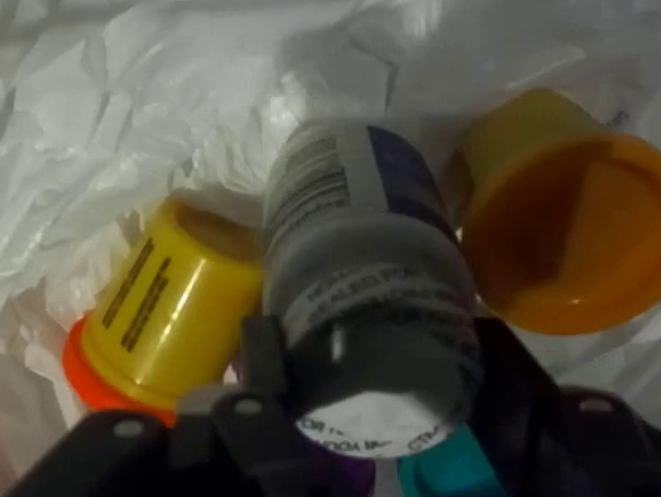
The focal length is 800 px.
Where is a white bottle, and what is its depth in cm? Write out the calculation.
Location: (370, 288)
Opposite edges: (276, 315), (461, 259)
Apparent size = √((461 - 276)² + (315 - 259)²) = 193 px
Physical size ≈ 4.0 cm
Distance = focal length · physical size / apparent size = 800 · 4.0 / 193 = 16.6 cm
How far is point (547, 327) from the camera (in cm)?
19.6
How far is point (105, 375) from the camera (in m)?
0.223
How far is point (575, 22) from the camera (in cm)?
20.1
